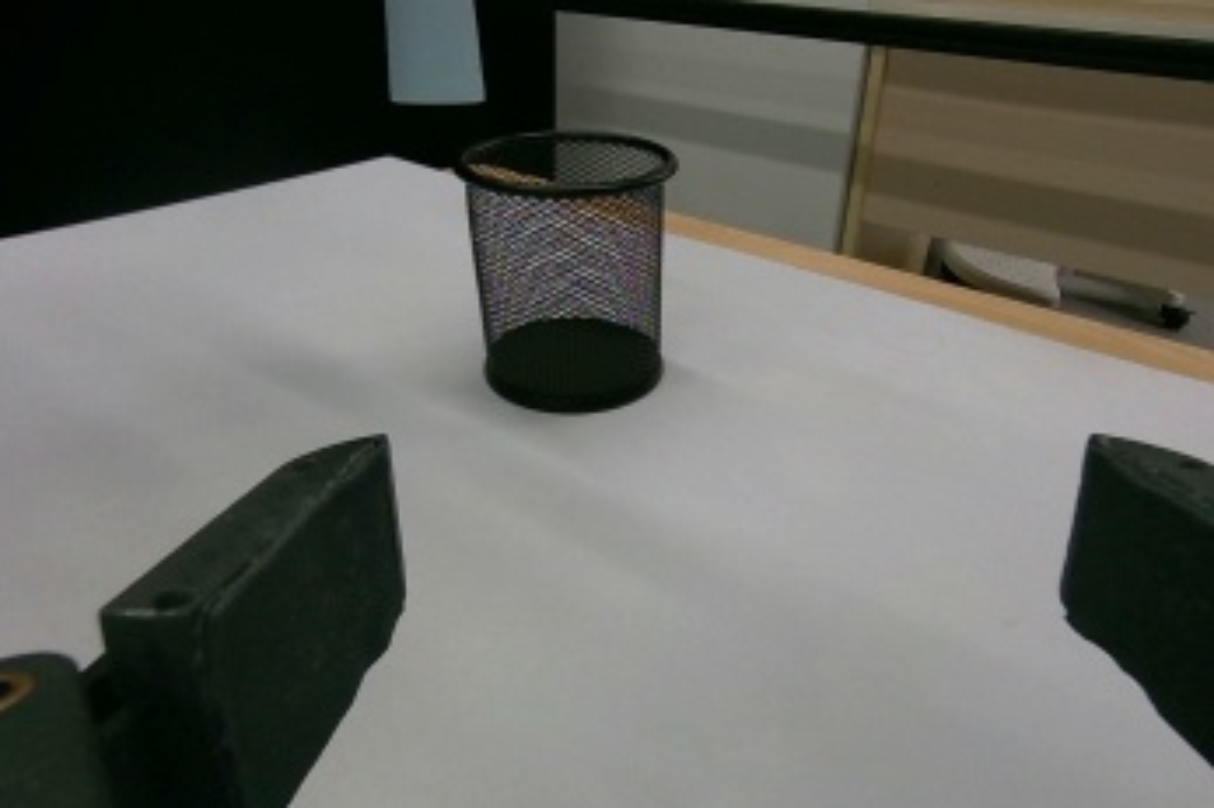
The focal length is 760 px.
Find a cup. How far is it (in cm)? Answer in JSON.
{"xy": [568, 271], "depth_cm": 29.3}
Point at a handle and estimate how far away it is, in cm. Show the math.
Pixel: (435, 50)
Edge pixels: (390, 52), (477, 52)
Apparent size = 477 - 390 = 87 px
True size: about 2.7 cm
Distance from the camera = focal length * true size / apparent size = 760 * 2.7 / 87 = 23.6 cm
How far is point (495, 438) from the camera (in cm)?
30.7
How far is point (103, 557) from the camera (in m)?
0.24
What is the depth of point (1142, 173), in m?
1.22
